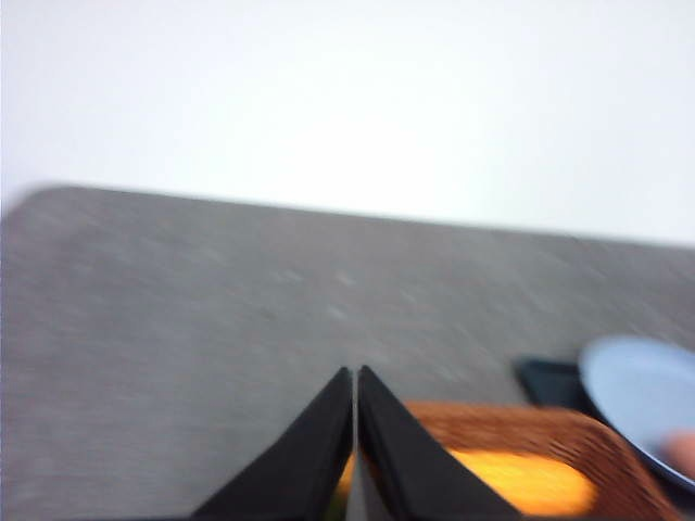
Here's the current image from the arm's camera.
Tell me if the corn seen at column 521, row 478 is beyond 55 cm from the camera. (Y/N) N.
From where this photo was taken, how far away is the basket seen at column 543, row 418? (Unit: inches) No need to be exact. 16 in, roughly.
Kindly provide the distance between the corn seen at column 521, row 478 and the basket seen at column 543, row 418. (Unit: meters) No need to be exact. About 0.06 m apart.
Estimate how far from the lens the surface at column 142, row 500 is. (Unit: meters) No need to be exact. About 0.35 m.
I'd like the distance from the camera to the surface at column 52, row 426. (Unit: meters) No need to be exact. About 0.39 m from the camera.
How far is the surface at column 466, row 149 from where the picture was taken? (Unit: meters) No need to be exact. Its depth is about 0.79 m.
